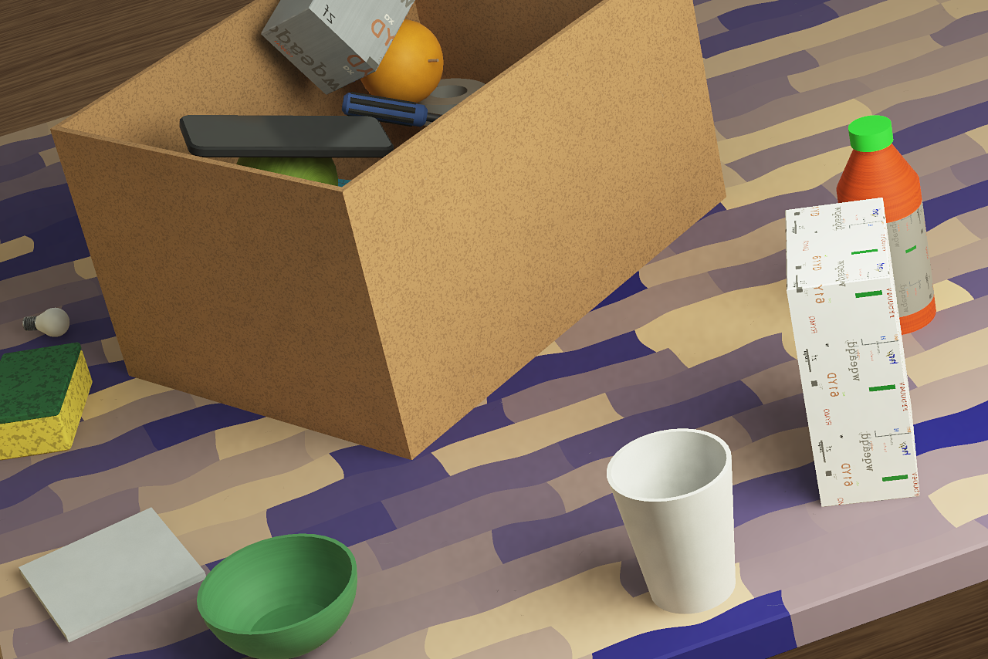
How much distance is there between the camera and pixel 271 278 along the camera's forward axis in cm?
181.3

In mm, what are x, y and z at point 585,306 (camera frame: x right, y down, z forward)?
(70, -17, 1943)

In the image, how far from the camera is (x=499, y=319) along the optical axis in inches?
73.44

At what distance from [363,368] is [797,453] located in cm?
31.2

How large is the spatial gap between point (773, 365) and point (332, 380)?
1.042 feet

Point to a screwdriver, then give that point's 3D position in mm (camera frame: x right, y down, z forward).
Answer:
[387, 109], at (-84, -174, 2012)

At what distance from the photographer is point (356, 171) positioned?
2.155m

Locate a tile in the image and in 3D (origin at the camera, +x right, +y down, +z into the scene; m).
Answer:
(111, 574), at (-0.264, 0.169, 1.759)

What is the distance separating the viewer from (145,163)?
6.032 ft

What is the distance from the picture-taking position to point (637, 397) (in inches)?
72.10

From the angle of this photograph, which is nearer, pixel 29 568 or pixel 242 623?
pixel 242 623

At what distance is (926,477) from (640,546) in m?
0.219

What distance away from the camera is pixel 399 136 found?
7.179ft

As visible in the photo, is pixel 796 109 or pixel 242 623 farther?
pixel 796 109

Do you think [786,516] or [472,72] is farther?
[472,72]

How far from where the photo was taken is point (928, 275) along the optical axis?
1.825 meters

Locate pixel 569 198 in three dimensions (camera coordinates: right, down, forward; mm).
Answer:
(56, -98, 1902)

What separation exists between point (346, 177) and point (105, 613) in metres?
0.550

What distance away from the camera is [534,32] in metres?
2.097
